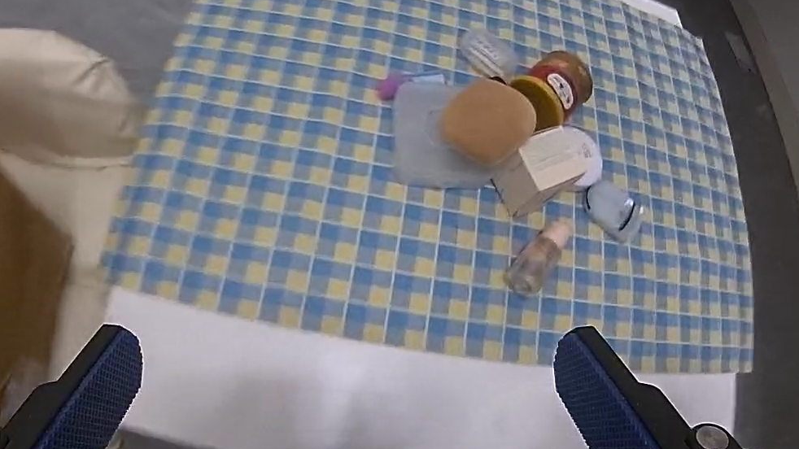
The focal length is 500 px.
- Does the right half of the photo contain less or more of the pale blue pouch than the left half?
[A] less
[B] more
- [B] more
- Would nudging the tan round puff rightward in the camera's view give it more room from the pale blue pouch?
[A] no
[B] yes
- [A] no
- Photographed from the same distance, which would take up fewer pixels in the image, the blue-and-yellow checked cloth at (319, 159) or the tan round puff?
[A] the blue-and-yellow checked cloth
[B] the tan round puff
- [B] the tan round puff
- If both were moved onto an empty tray, which would take up more of its surface, the tan round puff or the blue-and-yellow checked cloth at (319, 159)?
[A] the blue-and-yellow checked cloth
[B] the tan round puff
- [A] the blue-and-yellow checked cloth
- Suppose a camera move to centre the red-labelled jar is too small. Which side of centre will the red-labelled jar still be on, left or right?
[A] left
[B] right
- [B] right
